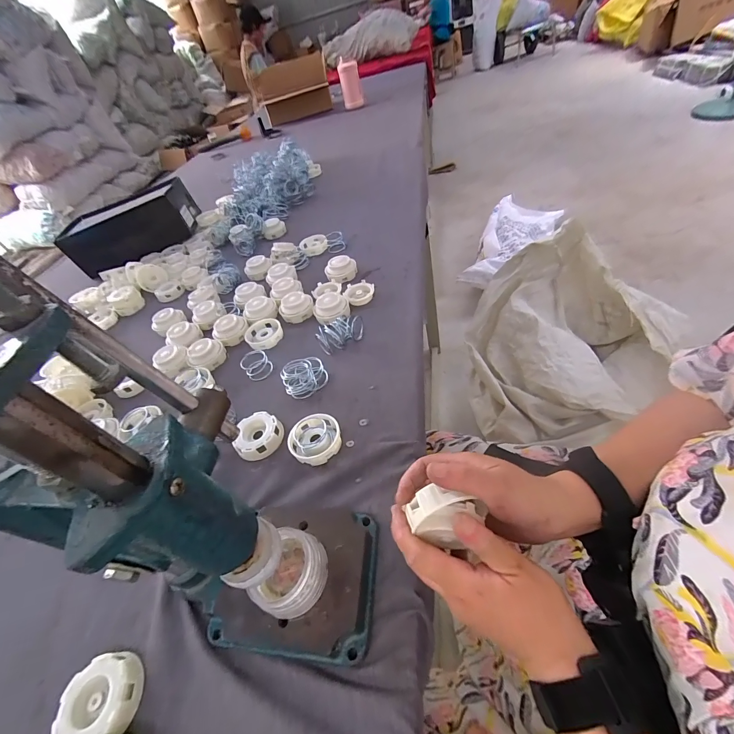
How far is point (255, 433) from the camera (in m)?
0.440
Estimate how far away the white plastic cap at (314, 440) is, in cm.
43.0
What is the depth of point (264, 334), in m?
0.601
